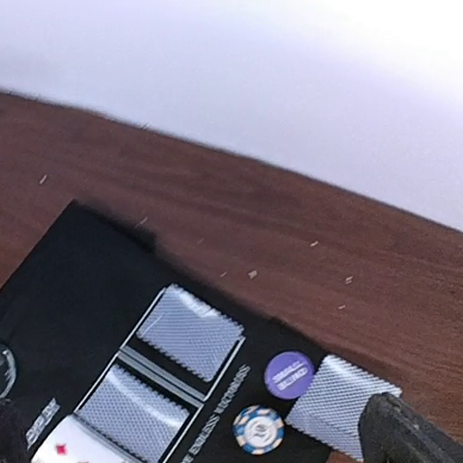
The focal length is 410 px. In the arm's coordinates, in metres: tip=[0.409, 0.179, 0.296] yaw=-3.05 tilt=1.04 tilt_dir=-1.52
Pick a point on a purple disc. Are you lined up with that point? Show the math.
Purple disc: pixel (289, 376)
Spot straight below the gripper: (174, 454)
Error right in the picture ≈ 0.110 m
Error up in the picture ≈ 0.071 m
Picture right, in the arm's axes = (cos(yaw), sin(yaw)) = (cos(-3.05), sin(-3.05)) = (-0.996, -0.091)
Picture up, in the arm's axes = (-sin(yaw), cos(yaw)) = (0.091, -0.996)
Move = error right * picture right + error up * picture up = 0.110 * (-0.996, -0.091) + 0.071 * (0.091, -0.996) = (-0.103, -0.081) m
New position = tip + move = (0.409, 0.179) + (-0.103, -0.081) = (0.306, 0.098) m
Length of the move = sqrt((-0.103)^2 + (-0.081)^2) = 0.131 m
Lined up (within 0.02 m)? 0.131 >= 0.02, so no
